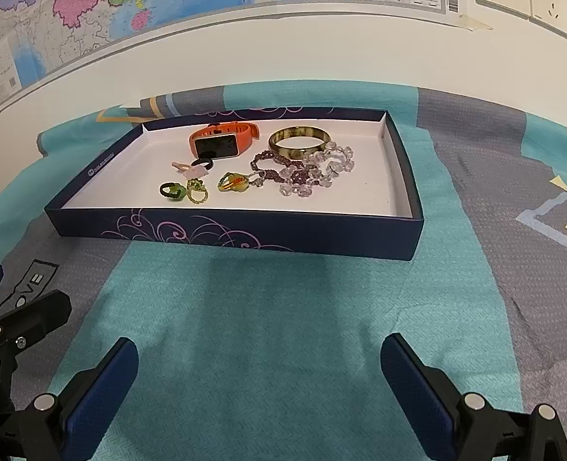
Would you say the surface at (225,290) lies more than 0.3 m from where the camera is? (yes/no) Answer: No
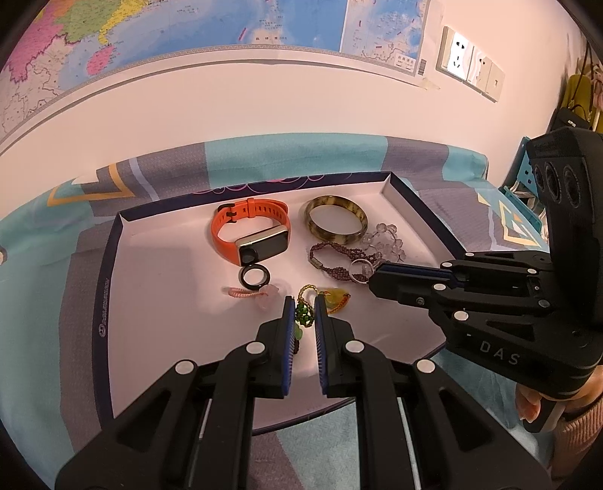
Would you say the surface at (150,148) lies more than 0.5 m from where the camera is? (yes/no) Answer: No
